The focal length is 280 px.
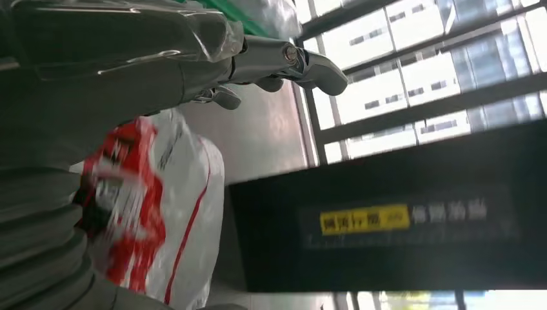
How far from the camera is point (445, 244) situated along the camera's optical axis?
0.270 m

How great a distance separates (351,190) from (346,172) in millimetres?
22

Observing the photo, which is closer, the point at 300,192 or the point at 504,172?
the point at 504,172

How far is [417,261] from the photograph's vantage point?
281mm

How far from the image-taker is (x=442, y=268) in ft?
0.888

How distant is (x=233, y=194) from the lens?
0.389 m

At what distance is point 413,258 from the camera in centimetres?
28.3

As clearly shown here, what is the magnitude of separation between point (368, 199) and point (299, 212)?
0.275ft

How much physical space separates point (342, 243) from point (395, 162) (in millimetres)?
108

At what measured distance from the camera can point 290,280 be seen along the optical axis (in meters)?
0.346

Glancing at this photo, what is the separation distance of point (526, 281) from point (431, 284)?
2.95 inches

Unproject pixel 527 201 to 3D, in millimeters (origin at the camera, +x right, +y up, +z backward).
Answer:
(221, -39, -241)

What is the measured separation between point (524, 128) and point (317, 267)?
0.246 metres

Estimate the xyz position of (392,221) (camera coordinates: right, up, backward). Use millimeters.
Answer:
(124, -68, -291)

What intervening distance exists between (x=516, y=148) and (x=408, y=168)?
3.51 inches

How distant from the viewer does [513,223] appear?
245mm

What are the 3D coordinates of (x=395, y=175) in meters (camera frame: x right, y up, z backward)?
(0.127, -0.019, -0.291)

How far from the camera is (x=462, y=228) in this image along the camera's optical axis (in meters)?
0.263

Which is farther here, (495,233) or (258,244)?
(258,244)

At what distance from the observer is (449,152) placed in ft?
0.880

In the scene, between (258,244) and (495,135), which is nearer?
(495,135)
